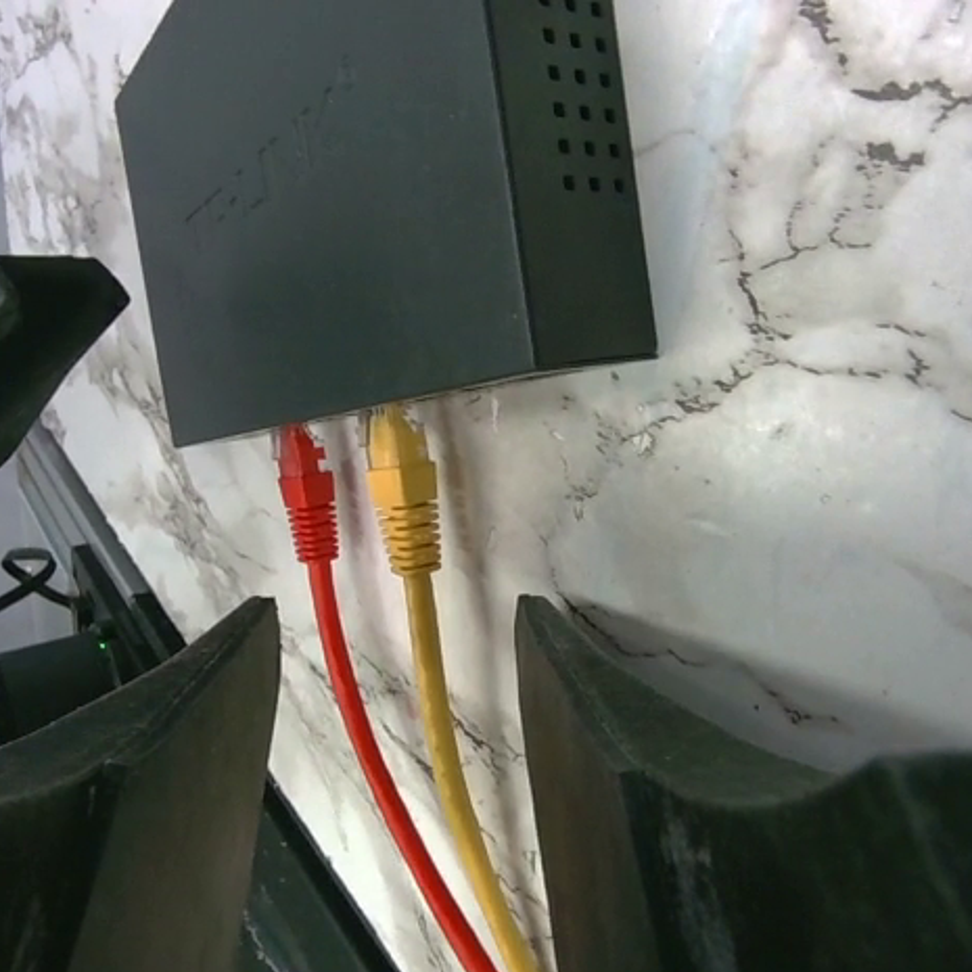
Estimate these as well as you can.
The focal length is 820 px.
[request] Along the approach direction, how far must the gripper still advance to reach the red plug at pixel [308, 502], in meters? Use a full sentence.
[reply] The along-axis distance from the fingertips to the red plug at pixel [308, 502] works out to 0.046 meters.
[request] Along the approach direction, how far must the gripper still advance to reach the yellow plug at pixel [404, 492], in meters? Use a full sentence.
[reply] The along-axis distance from the fingertips to the yellow plug at pixel [404, 492] works out to 0.023 meters.
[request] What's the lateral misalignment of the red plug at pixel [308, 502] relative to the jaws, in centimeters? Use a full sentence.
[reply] I need to move sideways to line up with the red plug at pixel [308, 502], and the move is 2.2 centimeters to the left.
